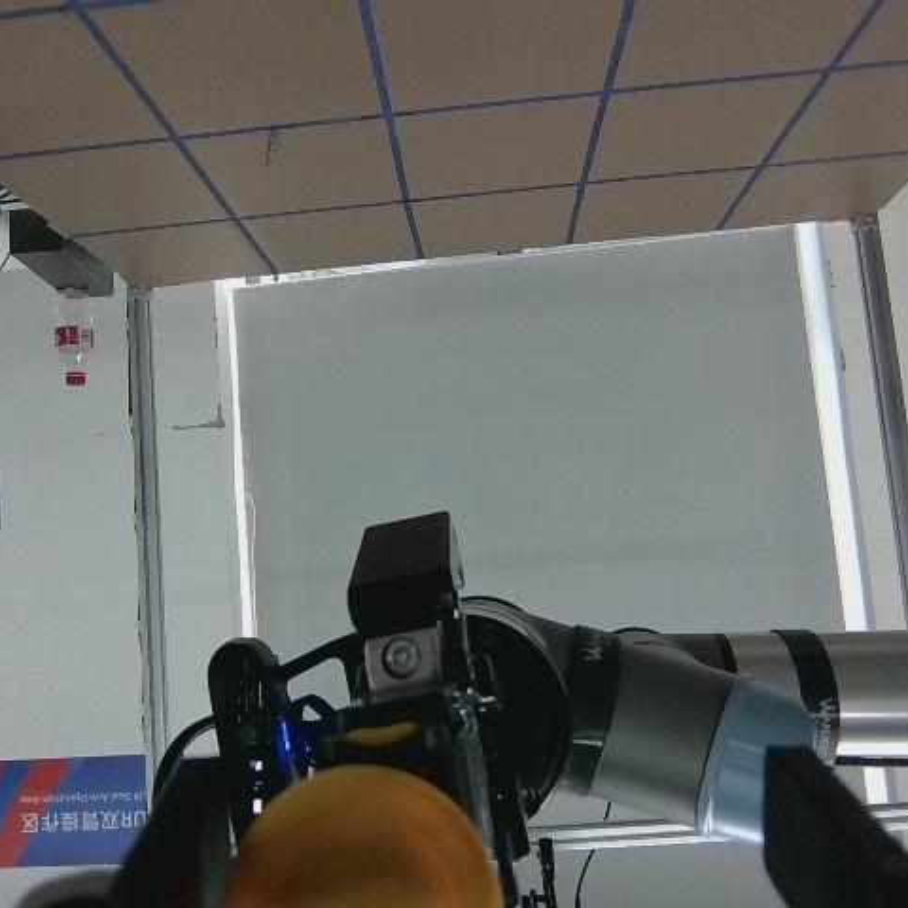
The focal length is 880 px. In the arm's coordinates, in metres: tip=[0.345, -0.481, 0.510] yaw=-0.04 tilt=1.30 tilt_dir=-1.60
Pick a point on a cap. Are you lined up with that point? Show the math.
Cap: pixel (367, 833)
Spot straight below the gripper: (491, 773)
Offset right in the picture ~ -0.022 m
Offset up in the picture ~ 0.020 m, ignoring height (the point only appears below the landing spot because of the viewpoint)
Picture right, in the arm's axes = (cos(yaw), sin(yaw)) = (cos(-0.04), sin(-0.04)) = (0.999, -0.040)
Picture up, in the arm's axes = (-sin(yaw), cos(yaw)) = (0.040, 0.999)
Move = offset right * picture right + offset up * picture up = -0.022 * (0.999, -0.040) + 0.020 * (0.040, 0.999) = (-0.021, 0.021) m
Goal = tip + move = (0.345, -0.481) + (-0.021, 0.021) = (0.324, -0.460) m
Distance to move = sqrt((-0.021)**2 + 0.021**2) = 0.030 m
Lined up (within 0.02 m)? 0.030 >= 0.02, so no
